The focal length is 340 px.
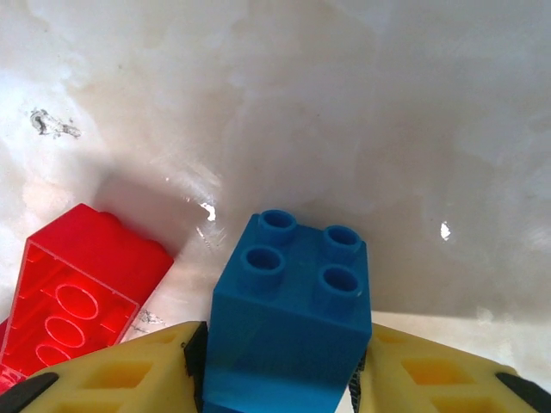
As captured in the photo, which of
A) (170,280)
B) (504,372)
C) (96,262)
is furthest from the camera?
(170,280)

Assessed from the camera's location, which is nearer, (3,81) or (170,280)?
(3,81)

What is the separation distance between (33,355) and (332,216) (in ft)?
0.356

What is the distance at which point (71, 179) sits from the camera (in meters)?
0.099

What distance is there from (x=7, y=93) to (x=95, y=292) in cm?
5.8

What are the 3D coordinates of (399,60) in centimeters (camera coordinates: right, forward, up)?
(2.5, 6.8, 3.0)

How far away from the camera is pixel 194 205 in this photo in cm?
9.5

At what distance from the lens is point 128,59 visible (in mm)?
79

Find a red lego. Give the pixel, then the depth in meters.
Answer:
(73,292), 0.093 meters

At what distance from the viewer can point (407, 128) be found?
7.4cm

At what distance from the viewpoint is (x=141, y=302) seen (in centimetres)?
8.5

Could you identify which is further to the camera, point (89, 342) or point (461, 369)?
point (89, 342)

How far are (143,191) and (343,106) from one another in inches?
2.34

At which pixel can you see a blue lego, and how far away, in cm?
(293, 310), 6.6 cm

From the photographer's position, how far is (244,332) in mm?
69

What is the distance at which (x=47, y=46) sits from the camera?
8.1 cm

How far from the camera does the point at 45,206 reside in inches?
4.17

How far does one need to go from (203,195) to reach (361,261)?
45 mm

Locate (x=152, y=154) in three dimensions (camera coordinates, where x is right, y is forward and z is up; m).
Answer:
(-0.033, 0.090, 0.015)
